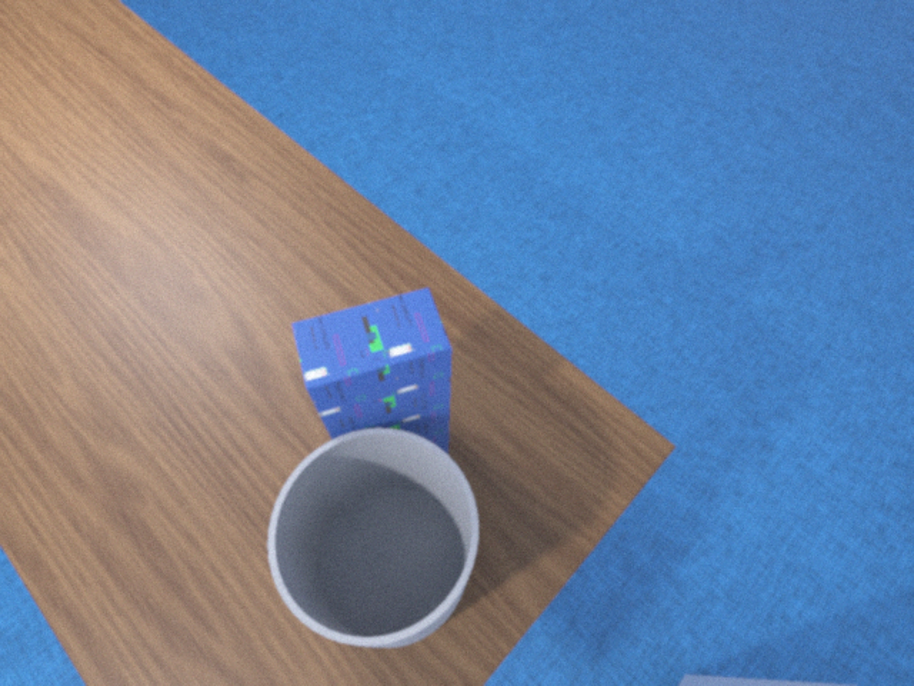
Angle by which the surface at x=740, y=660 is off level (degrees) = 0
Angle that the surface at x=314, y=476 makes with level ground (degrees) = 90
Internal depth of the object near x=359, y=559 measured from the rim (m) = 0.139
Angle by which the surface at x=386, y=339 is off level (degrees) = 0
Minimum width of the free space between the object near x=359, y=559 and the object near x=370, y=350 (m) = 0.005
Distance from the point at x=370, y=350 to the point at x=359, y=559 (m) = 0.234
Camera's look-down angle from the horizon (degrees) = 61
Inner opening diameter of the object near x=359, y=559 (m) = 0.130
